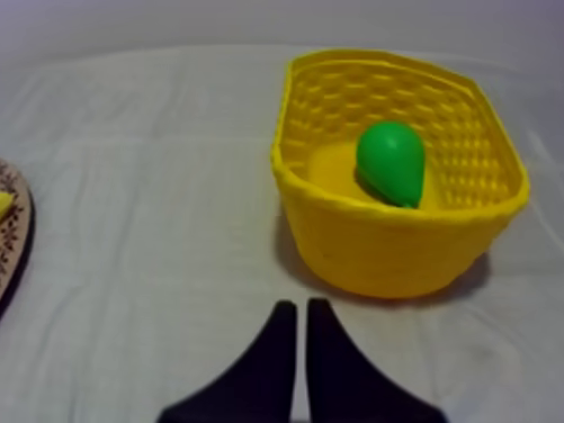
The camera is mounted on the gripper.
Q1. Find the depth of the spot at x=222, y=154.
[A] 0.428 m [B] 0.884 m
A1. [A]

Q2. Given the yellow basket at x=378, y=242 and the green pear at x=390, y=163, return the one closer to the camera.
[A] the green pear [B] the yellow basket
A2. [B]

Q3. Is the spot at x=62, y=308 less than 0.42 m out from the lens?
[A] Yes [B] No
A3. [A]

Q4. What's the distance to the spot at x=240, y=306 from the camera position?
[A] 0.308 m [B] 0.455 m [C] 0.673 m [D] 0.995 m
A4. [A]

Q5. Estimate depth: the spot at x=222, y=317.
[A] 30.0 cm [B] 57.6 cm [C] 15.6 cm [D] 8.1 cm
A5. [A]

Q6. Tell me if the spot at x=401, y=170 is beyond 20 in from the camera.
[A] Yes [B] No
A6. [B]

